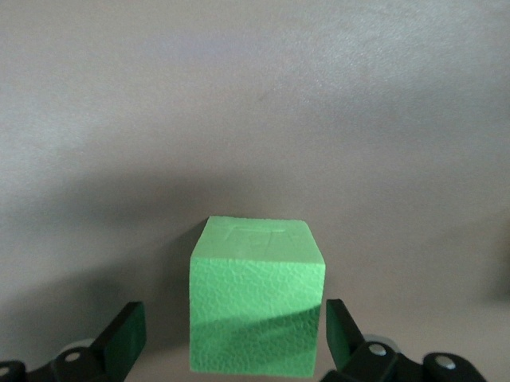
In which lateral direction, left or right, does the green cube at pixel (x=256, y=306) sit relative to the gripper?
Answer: right
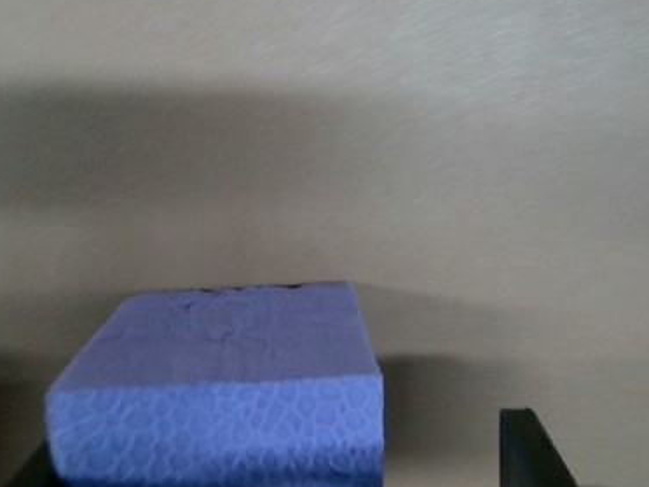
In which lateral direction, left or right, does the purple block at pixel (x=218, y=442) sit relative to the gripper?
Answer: left
